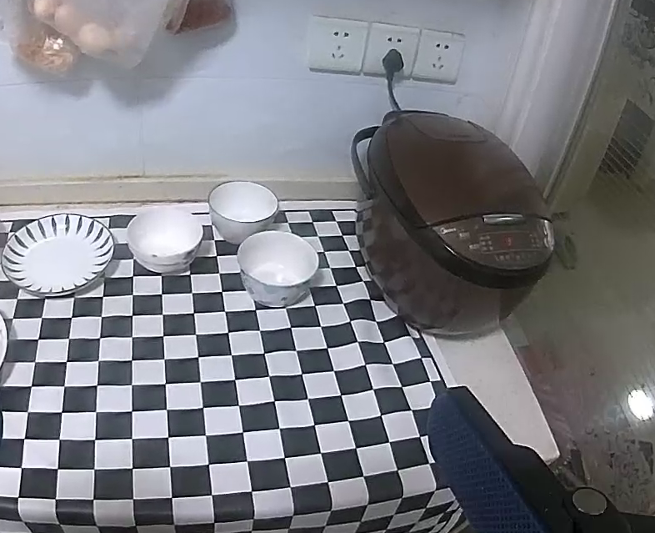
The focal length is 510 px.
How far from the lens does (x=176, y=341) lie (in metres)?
0.647

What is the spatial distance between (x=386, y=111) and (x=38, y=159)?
603 millimetres

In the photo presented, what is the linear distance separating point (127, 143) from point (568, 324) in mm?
823

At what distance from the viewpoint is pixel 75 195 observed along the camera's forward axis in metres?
0.799

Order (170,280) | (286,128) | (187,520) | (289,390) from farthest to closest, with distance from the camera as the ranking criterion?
1. (286,128)
2. (170,280)
3. (289,390)
4. (187,520)

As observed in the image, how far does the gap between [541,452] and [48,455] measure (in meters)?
0.619

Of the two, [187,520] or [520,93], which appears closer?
[187,520]

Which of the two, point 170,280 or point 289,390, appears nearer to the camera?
point 289,390

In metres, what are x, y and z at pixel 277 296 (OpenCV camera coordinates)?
(-0.067, 0.041, 0.693)

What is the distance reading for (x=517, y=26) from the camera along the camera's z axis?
781 mm

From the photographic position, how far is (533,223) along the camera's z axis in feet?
2.118

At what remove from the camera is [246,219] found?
795mm

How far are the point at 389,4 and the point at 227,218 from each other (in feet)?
1.396

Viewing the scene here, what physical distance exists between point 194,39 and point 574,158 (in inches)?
24.60

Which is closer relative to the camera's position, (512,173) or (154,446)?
(154,446)

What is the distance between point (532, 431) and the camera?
64.5cm

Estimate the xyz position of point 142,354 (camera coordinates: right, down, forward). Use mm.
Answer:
(-234, 116, 622)

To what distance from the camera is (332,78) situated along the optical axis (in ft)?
2.565

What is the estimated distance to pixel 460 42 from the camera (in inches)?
30.78

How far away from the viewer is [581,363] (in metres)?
0.816

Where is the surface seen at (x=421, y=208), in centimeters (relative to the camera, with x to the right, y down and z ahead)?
(11.6, -6.8, 61.6)

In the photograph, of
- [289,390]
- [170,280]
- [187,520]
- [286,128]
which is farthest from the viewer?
[286,128]

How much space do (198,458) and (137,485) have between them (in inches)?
2.99
